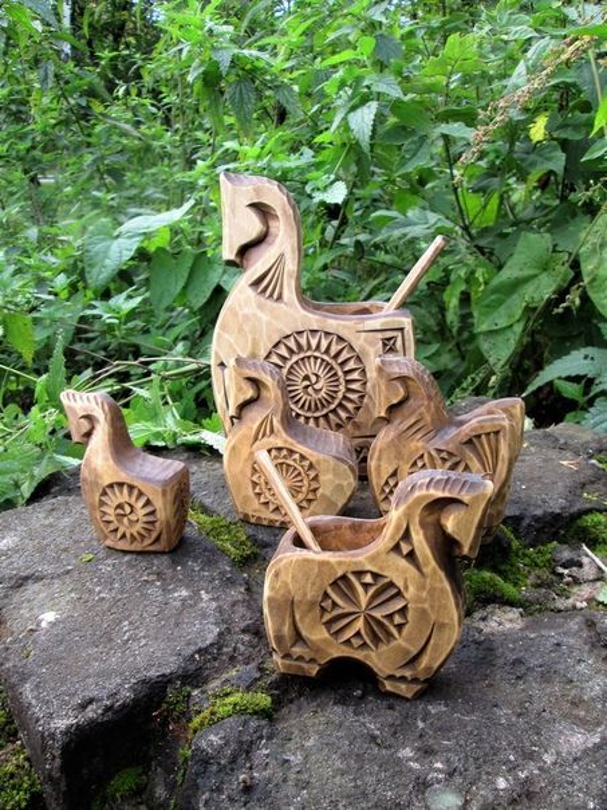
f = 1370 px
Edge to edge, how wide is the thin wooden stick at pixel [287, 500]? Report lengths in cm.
around 0.7 centimetres
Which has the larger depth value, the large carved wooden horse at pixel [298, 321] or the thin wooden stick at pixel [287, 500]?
the large carved wooden horse
